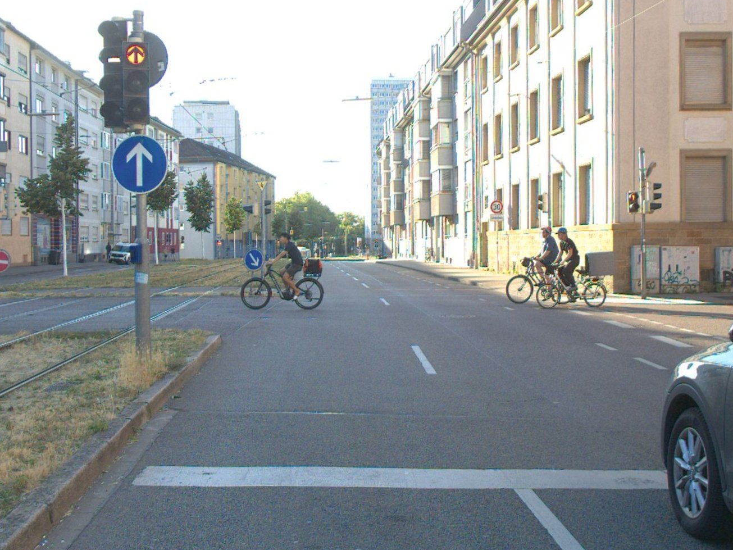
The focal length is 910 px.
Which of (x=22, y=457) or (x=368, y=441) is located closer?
(x=22, y=457)

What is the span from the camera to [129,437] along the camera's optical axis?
6931 mm

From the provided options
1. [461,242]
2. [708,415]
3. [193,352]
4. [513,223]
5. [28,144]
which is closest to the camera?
[708,415]

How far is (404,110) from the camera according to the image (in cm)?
7623

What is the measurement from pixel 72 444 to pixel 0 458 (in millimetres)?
521

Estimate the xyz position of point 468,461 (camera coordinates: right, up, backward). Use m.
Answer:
(0.73, -1.28, -6.59)

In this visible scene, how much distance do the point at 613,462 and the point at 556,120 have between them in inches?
1144

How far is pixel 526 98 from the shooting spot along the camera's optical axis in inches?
1495

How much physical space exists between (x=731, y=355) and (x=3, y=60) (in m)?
59.5

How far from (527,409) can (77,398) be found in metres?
4.18

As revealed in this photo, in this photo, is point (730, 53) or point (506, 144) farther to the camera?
point (506, 144)

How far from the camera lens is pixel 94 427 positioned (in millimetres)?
6718

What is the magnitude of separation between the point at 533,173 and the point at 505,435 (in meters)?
30.7

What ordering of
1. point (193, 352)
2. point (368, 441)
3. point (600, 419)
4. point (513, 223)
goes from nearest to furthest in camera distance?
point (368, 441), point (600, 419), point (193, 352), point (513, 223)

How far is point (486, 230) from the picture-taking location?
47616 mm

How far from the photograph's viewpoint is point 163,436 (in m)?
7.02

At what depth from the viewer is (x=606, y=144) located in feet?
93.1

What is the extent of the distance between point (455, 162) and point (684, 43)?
1091 inches

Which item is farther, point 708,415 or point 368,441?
point 368,441

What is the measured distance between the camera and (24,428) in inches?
264

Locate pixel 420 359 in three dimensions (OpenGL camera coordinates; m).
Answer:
(0.73, -1.08, -12.30)

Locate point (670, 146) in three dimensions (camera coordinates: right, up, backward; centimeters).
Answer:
(922, 371, -2784)

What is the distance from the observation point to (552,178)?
34647 mm
